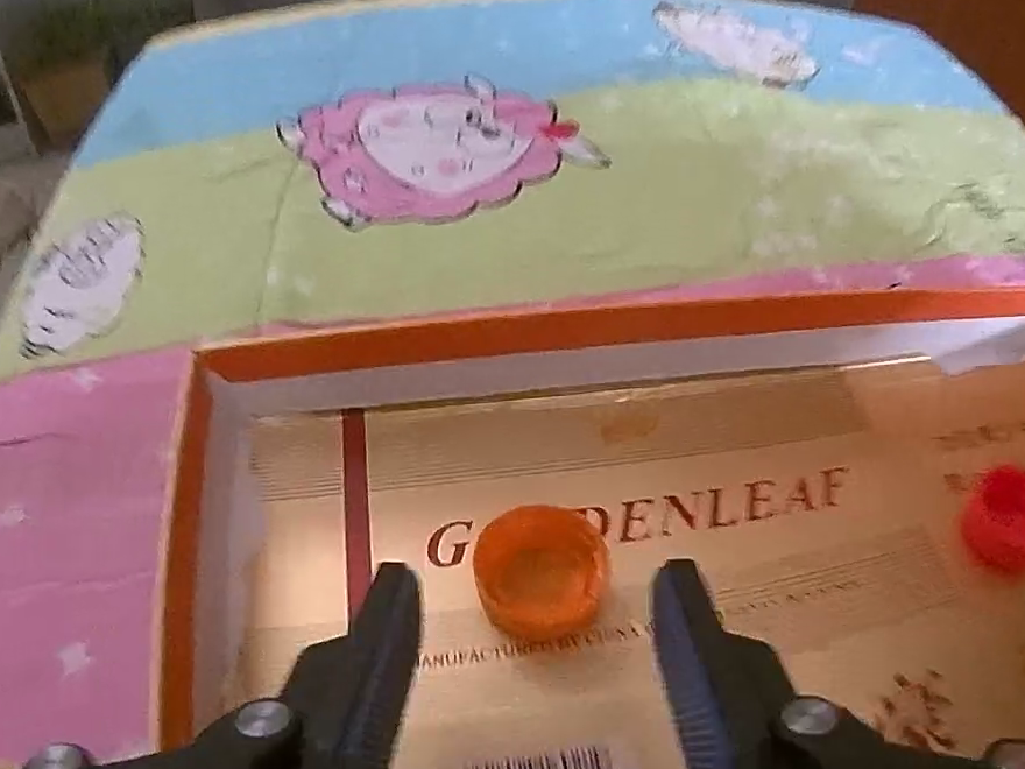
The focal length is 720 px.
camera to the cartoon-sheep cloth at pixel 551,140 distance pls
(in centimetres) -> roughly 28.5 cm
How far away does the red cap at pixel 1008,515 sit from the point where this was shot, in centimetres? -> roughly 17.0 cm
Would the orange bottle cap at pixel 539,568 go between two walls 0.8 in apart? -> no
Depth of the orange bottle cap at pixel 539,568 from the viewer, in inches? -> roughly 6.4 in
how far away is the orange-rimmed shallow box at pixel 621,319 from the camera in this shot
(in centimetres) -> roughly 18.2 cm
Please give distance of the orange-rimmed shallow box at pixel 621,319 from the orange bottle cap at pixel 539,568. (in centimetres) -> roughly 6.6 cm
